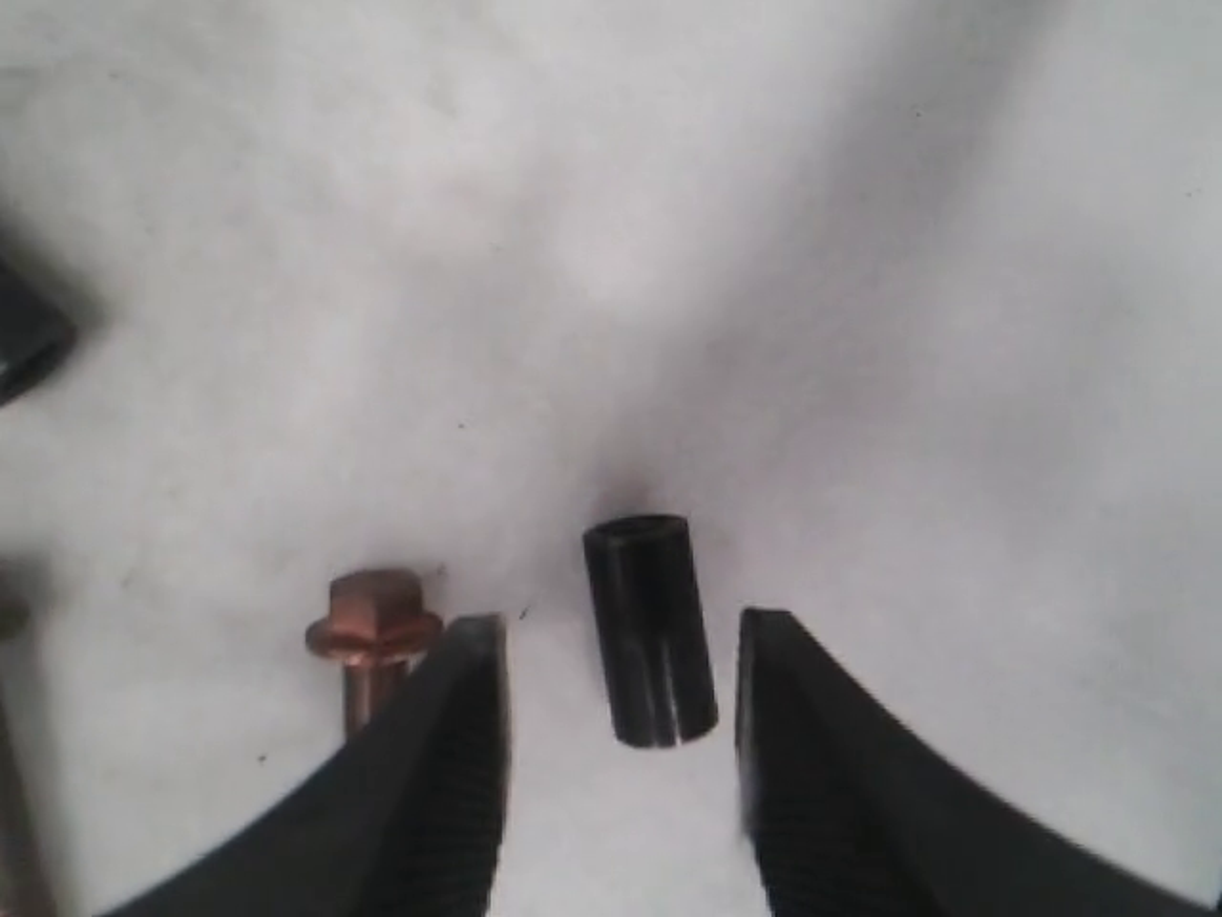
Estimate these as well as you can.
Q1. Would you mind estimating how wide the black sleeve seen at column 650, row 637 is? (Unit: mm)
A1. 16

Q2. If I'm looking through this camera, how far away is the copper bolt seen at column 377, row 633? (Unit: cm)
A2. 13.3

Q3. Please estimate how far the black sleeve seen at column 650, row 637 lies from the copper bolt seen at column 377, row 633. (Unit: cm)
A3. 4.0

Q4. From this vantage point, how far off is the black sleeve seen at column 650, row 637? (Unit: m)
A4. 0.140

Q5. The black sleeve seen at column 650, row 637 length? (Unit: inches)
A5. 1.4

